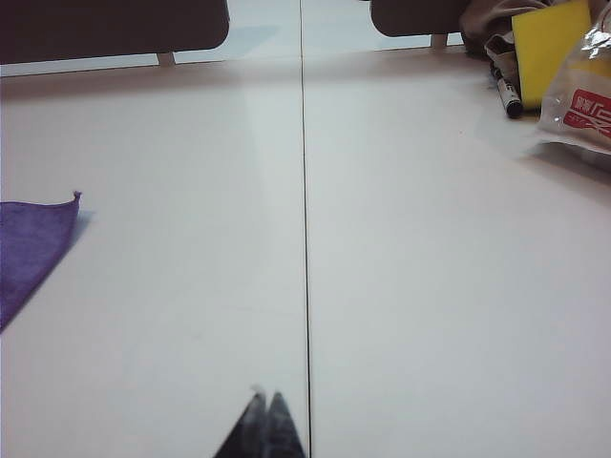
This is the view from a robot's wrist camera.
After flipping this image so left swaps with right, is the cloth seen at (34, 231) on the right or left?
right

Hit the plastic bag seen at (576, 109) sideways toward the farthest side edge of the frame. Which way is that, right or left?
left

